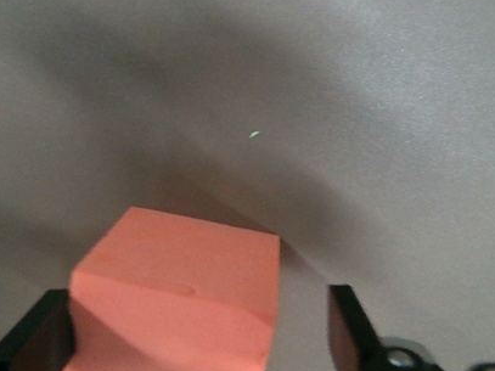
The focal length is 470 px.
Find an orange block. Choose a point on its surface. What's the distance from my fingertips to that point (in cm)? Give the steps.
Where the fingertips would meet: at (201, 294), depth: about 16.4 cm
Orange block: at (174, 294), depth: about 13.2 cm
Ahead = object depth - fingertip depth = 13.2 - 16.4 = -3.2 cm
Right of the fingertips: about -0.6 cm
Down from the fingertips: about -1.2 cm
Straight-line distance = sqrt(ahead^2 + right^2 + down^2) = sqrt((-3.2)^2 + (-0.6)^2 + (-1.2)^2) = 3.5 cm
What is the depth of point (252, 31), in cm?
17.5
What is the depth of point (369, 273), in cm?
18.6
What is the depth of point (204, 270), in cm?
14.6
